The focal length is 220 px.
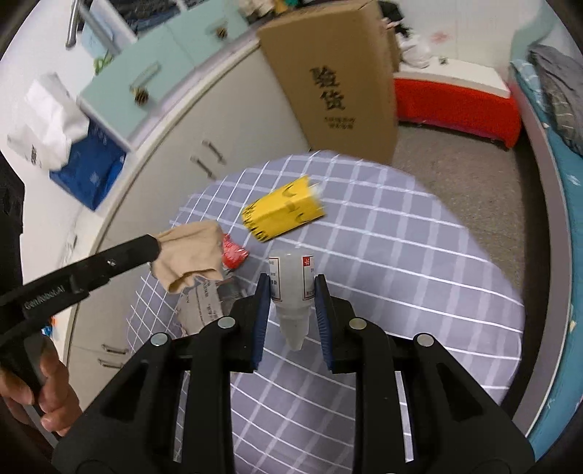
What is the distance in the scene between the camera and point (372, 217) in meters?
0.257

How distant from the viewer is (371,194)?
0.272 m

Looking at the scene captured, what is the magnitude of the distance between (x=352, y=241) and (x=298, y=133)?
3.276 feet

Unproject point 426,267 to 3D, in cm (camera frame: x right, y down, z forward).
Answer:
(14.1, 4.6, 20.6)

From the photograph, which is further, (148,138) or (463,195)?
(463,195)

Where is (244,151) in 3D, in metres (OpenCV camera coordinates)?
(-0.192, -0.289, 0.838)

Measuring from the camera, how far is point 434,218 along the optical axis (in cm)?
22.5

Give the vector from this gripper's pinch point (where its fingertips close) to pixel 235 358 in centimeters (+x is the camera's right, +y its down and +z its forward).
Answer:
(-2.1, 0.8, -6.6)

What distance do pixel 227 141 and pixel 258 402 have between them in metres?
0.775

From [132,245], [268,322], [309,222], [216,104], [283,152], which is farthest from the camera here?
[283,152]

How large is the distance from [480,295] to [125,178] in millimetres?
778

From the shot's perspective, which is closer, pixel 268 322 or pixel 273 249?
pixel 268 322

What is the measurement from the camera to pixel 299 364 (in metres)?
0.208

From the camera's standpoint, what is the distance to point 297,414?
0.178 m

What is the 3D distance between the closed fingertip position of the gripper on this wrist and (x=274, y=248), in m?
0.162

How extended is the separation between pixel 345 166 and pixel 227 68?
65.3cm

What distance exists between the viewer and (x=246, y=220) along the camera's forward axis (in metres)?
0.266

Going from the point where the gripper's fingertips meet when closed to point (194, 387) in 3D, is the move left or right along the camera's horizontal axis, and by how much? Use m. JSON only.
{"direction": "left", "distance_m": 0.030}

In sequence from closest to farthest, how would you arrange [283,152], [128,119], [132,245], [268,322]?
[132,245]
[268,322]
[128,119]
[283,152]

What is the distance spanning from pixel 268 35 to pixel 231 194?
71.0cm

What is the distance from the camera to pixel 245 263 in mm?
294

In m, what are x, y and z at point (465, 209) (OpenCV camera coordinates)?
(0.815, -0.074, 0.838)

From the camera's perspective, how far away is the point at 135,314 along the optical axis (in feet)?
1.088

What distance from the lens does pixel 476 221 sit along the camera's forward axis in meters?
0.789

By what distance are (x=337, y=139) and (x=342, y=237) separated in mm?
922

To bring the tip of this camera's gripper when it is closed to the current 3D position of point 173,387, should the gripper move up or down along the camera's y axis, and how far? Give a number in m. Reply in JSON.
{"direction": "down", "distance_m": 0.018}

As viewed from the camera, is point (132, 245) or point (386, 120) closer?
point (132, 245)
